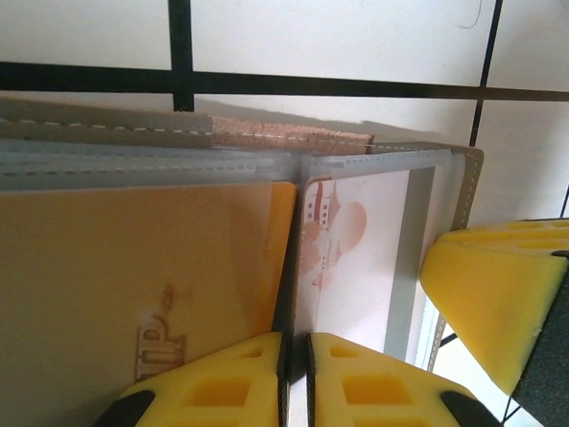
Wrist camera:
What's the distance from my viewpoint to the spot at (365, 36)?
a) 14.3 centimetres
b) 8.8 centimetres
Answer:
b)
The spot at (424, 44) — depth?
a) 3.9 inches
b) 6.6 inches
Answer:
a)
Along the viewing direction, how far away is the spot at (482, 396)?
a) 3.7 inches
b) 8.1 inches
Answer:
b)
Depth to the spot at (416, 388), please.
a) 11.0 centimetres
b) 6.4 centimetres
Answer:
b)
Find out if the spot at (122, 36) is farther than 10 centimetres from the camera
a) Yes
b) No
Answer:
b)
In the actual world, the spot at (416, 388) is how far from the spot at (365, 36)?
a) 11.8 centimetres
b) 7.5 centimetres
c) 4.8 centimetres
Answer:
b)
